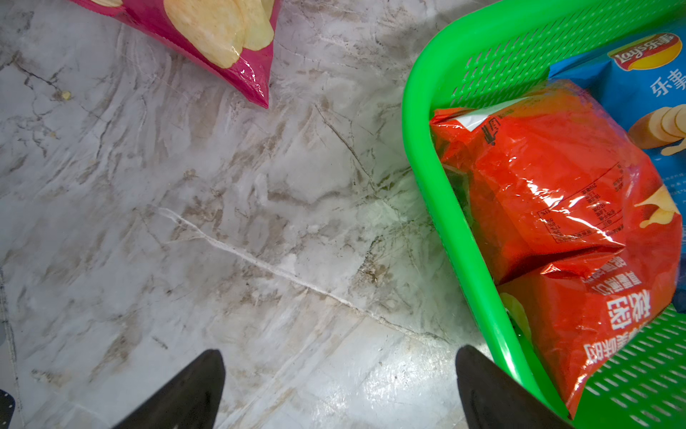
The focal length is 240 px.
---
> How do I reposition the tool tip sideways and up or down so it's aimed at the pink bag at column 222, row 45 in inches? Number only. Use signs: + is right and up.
-3.5, +4.7
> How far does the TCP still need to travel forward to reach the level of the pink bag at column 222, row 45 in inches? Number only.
6.3
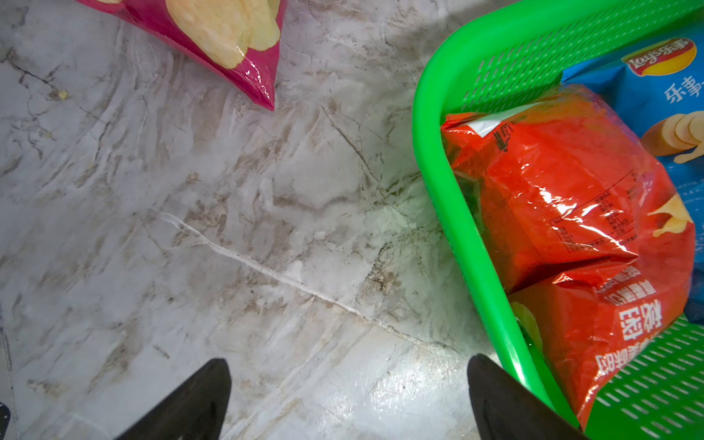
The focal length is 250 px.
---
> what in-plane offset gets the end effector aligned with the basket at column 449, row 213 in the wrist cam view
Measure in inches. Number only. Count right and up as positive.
+2.2, +1.3
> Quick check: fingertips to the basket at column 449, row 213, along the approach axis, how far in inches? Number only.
2.4
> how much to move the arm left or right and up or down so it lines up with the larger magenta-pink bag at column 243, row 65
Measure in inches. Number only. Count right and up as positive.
-3.2, +4.2
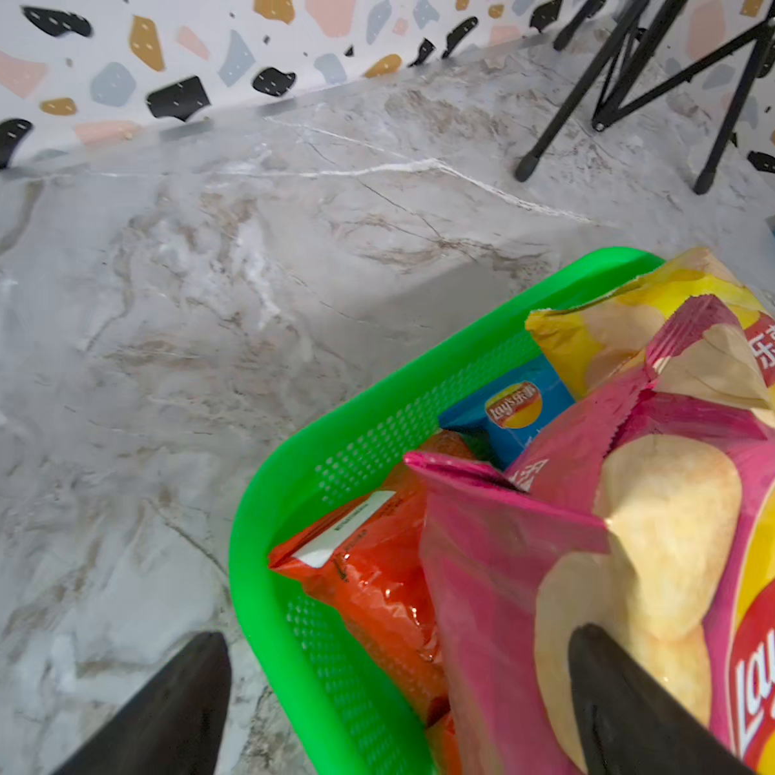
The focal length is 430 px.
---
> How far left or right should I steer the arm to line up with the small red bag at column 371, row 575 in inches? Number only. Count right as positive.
-0.5
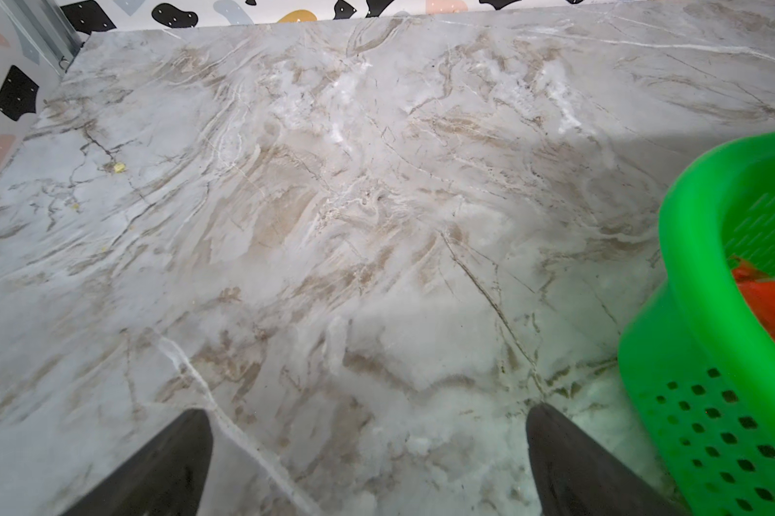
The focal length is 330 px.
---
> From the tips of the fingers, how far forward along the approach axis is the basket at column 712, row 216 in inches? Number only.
1.5
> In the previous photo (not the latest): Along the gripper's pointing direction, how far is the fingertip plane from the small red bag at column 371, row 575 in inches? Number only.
3.8
